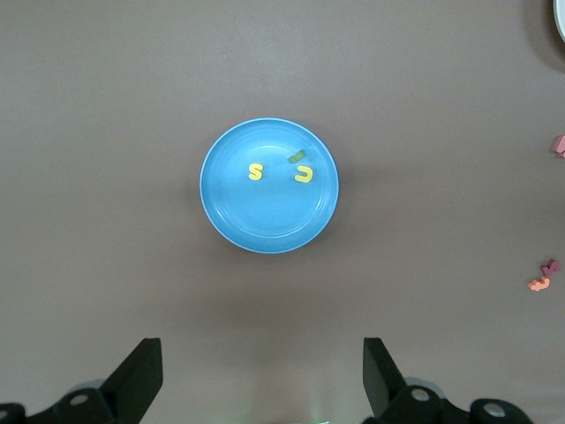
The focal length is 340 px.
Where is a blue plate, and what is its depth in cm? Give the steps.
Position in the image: (266, 222)
Edges: (199, 185), (339, 185)
Span in the image = 339 - 199 = 140 px
Actual span ≈ 19.8 cm
Distance = focal length · actual span / span in the image = 340 · 19.8 / 140 = 48.1 cm
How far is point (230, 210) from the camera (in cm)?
51.1
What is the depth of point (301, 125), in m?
0.48
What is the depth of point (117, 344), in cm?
58.4
